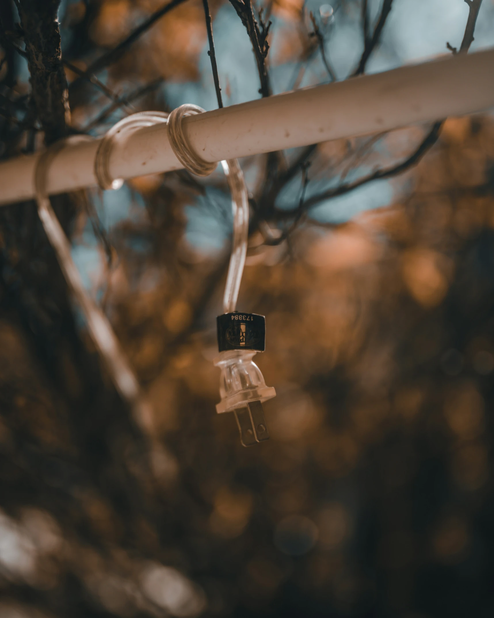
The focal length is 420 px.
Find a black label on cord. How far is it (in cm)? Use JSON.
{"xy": [241, 331], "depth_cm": 16.7}
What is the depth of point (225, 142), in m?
0.16
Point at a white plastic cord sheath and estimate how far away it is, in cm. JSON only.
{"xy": [238, 231], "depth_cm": 18.2}
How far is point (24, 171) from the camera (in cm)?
20.5
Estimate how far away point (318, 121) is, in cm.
14.3
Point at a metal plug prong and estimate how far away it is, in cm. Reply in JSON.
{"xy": [251, 423], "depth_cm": 17.1}
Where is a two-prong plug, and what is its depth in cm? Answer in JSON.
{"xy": [242, 373], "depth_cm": 16.3}
